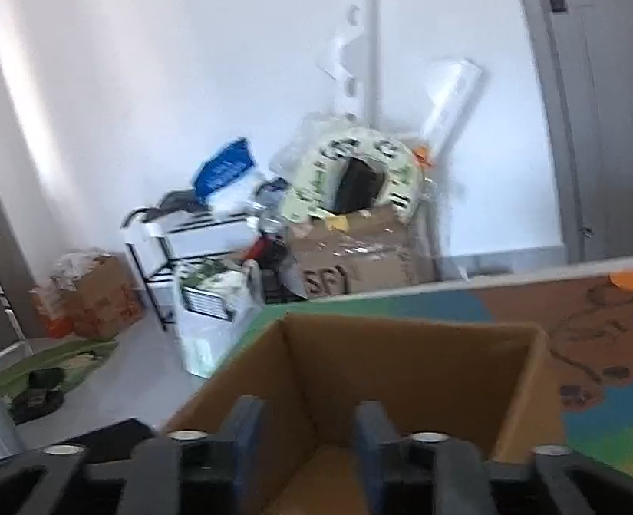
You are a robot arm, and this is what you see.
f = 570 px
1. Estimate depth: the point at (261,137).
207 cm
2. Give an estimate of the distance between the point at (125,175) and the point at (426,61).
134 cm
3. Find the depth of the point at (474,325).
27 cm
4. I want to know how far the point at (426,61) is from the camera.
175 cm
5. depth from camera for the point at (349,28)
173 cm
